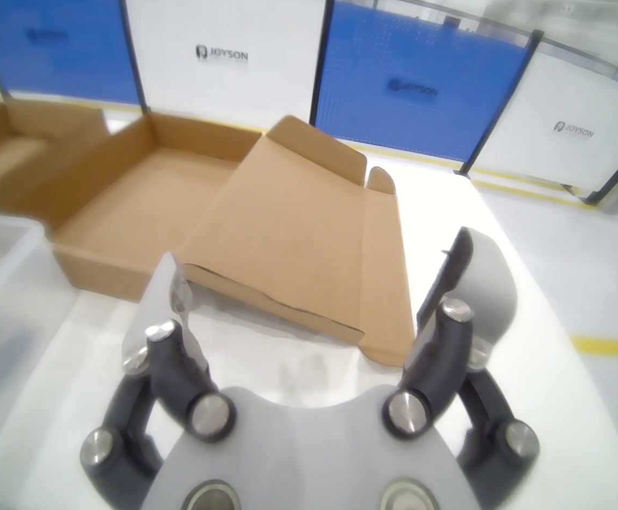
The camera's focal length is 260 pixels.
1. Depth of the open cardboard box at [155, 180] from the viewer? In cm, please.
42.4 cm from the camera.
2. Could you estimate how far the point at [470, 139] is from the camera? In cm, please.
That's 221.0 cm.
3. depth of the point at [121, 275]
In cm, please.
Looks like 24.3 cm.
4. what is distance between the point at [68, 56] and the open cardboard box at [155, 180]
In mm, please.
Approximately 2806 mm.
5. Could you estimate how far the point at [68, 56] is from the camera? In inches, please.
Maybe 77.3 in.
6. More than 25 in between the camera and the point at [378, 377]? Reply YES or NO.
NO.
